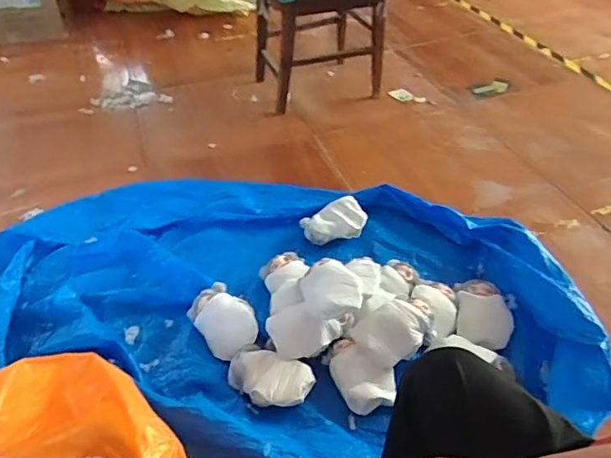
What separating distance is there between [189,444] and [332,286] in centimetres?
40.7

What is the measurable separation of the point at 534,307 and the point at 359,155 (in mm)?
825

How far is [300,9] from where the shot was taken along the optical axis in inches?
67.57

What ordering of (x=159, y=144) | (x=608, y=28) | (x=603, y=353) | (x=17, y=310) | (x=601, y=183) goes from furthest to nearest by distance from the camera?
(x=608, y=28), (x=159, y=144), (x=601, y=183), (x=17, y=310), (x=603, y=353)

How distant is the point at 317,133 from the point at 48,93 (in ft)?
3.827

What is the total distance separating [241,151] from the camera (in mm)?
1745

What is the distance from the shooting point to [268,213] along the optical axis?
1.445 meters

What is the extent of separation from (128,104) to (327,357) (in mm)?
1425

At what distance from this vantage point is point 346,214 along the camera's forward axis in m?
1.345

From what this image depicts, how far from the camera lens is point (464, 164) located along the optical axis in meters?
1.663

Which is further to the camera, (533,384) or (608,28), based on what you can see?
(608,28)

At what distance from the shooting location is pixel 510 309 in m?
1.129

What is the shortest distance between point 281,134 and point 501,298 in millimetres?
972

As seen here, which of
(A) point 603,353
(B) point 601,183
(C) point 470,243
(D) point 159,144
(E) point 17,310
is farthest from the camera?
(D) point 159,144

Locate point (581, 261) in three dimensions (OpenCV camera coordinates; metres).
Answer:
(0.718, 0.088, 1.281)

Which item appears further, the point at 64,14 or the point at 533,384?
the point at 64,14

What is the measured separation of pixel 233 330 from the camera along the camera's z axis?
43.38 inches

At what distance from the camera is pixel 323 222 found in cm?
134.5

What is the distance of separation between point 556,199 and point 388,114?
68.4 centimetres

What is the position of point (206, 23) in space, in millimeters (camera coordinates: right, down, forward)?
(-465, -959, 2428)

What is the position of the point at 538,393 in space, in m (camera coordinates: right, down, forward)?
(0.476, 0.338, 0.989)

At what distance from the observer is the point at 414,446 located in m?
0.541

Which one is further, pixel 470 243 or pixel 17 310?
pixel 470 243
